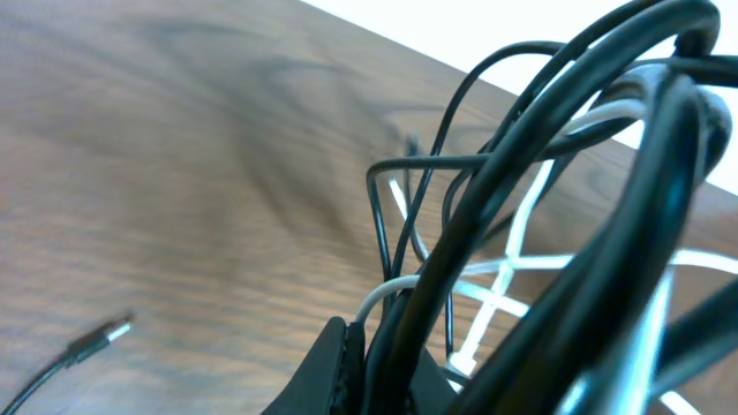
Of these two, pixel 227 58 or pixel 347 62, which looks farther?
pixel 347 62

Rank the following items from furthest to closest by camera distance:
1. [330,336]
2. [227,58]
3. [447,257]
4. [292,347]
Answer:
[227,58] → [292,347] → [330,336] → [447,257]

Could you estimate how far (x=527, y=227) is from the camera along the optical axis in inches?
16.75

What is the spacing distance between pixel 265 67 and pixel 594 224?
1.445ft

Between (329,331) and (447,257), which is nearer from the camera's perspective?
(447,257)

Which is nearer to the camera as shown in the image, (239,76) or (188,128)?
(188,128)

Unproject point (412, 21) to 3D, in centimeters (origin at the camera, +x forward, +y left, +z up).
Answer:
(39.2, -4.2, 19.6)

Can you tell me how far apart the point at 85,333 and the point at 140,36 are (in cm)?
21.9

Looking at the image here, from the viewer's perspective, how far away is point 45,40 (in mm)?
257

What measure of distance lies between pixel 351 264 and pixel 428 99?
209 millimetres

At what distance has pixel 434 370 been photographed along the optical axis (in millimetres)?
67

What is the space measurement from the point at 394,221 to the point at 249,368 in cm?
16.8

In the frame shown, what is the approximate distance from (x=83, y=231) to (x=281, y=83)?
0.190 meters

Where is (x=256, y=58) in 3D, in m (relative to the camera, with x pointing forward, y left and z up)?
(0.329, 0.102, 0.132)

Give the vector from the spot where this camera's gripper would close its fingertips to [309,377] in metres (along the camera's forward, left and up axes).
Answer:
(-0.030, 0.010, 0.004)

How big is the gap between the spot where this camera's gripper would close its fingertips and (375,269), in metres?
0.229

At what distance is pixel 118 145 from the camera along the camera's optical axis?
0.259 metres

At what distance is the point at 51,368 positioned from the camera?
21.1 centimetres

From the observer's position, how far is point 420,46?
422 millimetres

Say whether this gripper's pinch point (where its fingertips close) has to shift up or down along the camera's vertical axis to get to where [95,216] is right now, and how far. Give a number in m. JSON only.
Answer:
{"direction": "up", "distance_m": 0.028}

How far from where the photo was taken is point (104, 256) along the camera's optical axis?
23.7 centimetres

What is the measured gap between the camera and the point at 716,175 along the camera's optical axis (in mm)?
661

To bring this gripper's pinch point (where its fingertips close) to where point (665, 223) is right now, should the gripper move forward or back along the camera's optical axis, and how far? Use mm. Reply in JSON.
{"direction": "back", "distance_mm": 53}

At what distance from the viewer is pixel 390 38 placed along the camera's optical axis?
412 mm

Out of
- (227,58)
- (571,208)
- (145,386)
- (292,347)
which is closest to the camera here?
(145,386)

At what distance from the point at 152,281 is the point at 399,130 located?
0.253 meters

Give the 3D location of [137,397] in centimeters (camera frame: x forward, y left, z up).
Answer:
(22.5, 14.2, -11.5)
